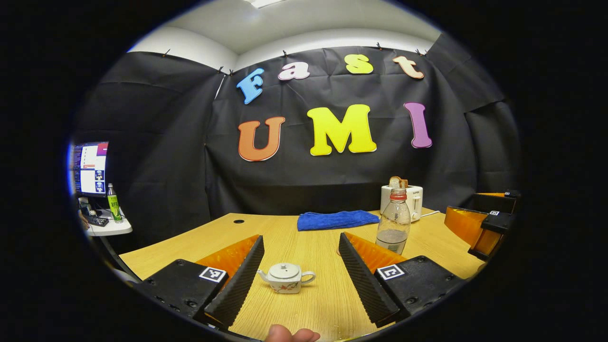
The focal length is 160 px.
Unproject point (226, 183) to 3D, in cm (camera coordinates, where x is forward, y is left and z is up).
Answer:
(88.8, 50.2, -8.0)

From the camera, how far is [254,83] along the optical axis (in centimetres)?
91.7

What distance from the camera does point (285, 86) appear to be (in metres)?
0.853

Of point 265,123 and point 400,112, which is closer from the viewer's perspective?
point 400,112

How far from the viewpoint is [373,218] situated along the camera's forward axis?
1.879 feet

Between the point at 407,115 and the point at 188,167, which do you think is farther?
the point at 188,167

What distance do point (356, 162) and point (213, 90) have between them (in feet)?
4.153

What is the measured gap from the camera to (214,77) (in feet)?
2.926

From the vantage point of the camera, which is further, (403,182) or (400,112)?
(400,112)

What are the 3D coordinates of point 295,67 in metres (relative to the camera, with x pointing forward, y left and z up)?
(0.846, 0.056, 0.878)

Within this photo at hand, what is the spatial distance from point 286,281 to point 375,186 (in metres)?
0.666

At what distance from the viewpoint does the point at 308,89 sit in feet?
2.652

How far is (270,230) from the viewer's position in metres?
0.576

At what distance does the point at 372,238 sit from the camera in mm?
431

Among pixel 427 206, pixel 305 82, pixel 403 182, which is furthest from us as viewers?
pixel 305 82

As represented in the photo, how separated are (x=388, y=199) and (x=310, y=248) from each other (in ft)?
1.378

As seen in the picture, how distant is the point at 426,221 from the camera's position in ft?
1.471

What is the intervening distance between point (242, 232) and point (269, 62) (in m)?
1.366

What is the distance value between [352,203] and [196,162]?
39.24 inches

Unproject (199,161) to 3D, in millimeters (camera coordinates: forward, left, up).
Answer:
(833, 694, 84)

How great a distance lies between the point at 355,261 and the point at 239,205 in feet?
3.007

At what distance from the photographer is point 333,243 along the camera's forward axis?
43.6 cm

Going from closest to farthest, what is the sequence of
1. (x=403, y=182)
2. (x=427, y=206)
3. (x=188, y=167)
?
(x=403, y=182)
(x=427, y=206)
(x=188, y=167)
